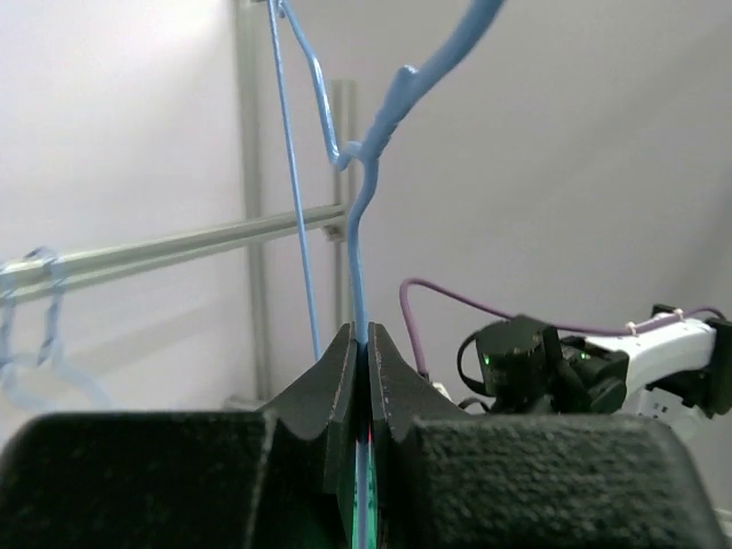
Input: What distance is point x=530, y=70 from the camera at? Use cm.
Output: Roughly 70.9 centimeters
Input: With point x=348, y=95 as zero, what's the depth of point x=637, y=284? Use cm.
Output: Roughly -13.9 centimeters
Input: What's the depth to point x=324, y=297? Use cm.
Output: Roughly 100.3 centimeters
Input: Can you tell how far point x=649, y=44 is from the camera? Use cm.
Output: Roughly 63.3 centimeters
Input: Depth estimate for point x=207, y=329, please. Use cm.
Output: Roughly 99.4 centimeters
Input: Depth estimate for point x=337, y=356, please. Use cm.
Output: Roughly 11.2 centimeters
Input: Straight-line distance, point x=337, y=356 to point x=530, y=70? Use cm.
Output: Roughly 74.4 centimeters
